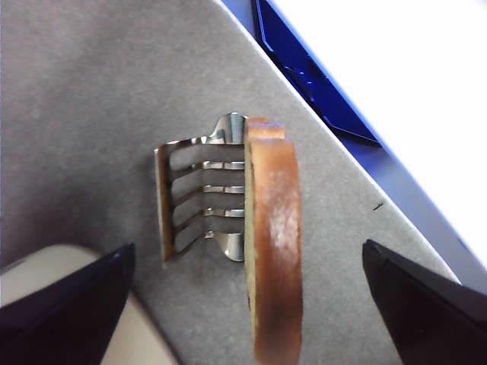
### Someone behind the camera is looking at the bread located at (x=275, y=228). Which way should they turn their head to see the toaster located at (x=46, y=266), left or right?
Left.

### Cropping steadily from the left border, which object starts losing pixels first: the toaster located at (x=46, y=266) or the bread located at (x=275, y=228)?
The toaster.

